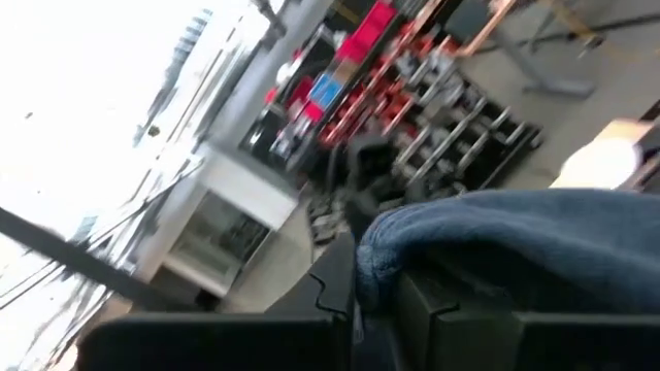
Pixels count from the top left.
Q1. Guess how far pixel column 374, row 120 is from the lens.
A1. Its depth is about 219 centimeters.

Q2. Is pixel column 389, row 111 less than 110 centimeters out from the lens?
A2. No.

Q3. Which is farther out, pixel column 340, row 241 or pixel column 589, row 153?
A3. pixel column 589, row 153

